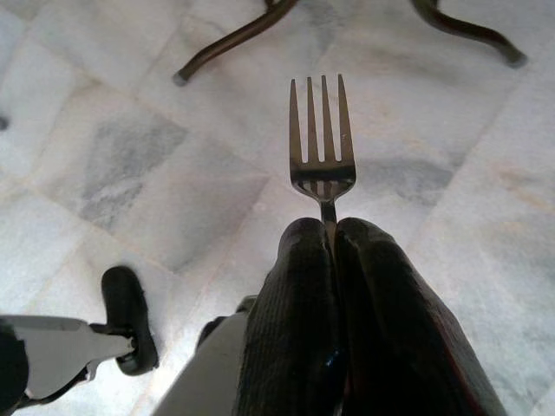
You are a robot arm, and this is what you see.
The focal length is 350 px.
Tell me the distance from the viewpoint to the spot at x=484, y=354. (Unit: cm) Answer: about 61.3 cm
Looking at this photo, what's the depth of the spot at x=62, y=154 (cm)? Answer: about 69.5 cm
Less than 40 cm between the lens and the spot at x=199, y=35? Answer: no
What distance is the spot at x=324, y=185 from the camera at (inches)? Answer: about 4.7 in
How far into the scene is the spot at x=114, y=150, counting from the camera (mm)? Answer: about 688 mm
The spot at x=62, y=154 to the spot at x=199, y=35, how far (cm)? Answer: about 36.6 cm
